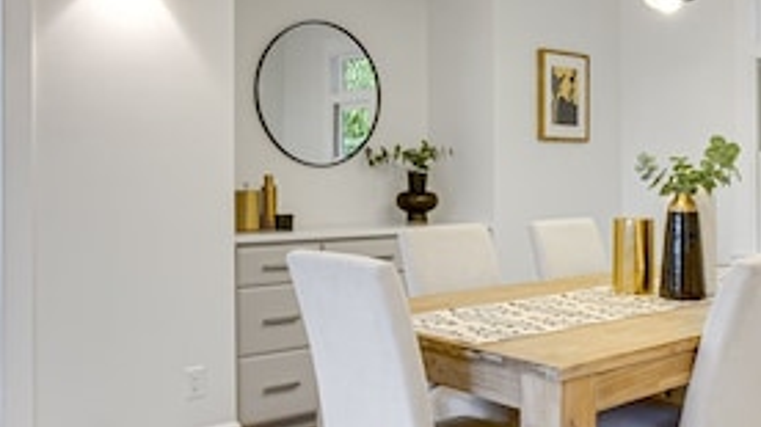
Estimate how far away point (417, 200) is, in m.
4.309
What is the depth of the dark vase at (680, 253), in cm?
246.9
